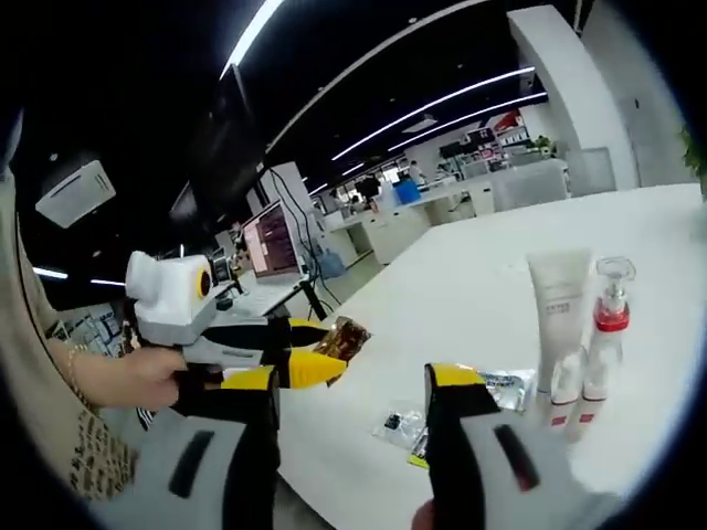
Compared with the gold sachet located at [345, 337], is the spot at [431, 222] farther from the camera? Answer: yes
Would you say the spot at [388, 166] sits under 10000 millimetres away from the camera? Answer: yes
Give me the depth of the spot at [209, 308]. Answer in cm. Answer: about 18.6 centimetres
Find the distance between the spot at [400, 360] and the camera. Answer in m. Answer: about 0.376 metres
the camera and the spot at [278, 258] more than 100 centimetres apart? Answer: no
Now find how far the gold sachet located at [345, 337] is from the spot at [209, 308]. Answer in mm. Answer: about 131 millimetres
